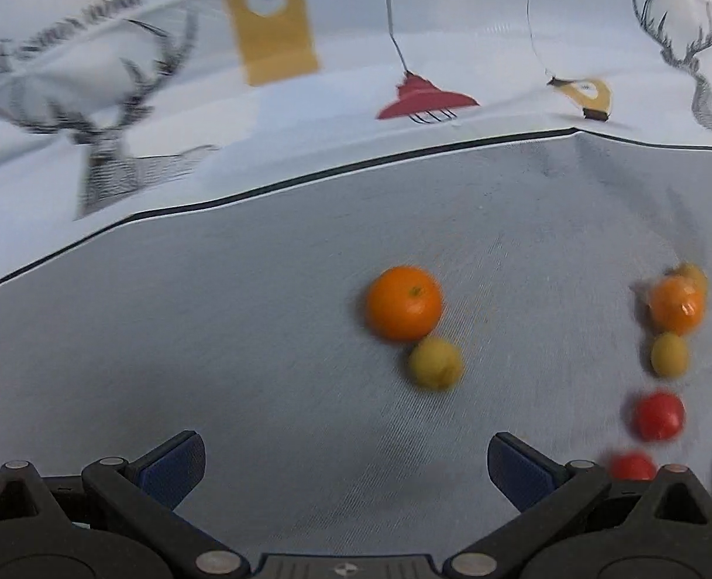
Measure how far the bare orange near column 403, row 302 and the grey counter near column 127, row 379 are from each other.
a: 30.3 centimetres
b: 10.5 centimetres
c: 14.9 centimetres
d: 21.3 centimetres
c
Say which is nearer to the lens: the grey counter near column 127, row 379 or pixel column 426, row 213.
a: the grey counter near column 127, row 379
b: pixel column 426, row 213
a
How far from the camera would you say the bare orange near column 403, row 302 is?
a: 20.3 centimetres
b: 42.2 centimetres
a
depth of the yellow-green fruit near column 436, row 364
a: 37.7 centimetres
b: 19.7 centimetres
b
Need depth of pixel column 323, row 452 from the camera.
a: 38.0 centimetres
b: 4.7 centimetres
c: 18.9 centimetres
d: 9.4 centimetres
c
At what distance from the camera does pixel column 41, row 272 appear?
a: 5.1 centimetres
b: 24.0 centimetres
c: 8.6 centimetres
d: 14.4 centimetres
b
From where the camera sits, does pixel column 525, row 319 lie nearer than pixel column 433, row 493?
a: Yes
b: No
b
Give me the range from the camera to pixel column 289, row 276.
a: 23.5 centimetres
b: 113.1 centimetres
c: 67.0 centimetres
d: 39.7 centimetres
a
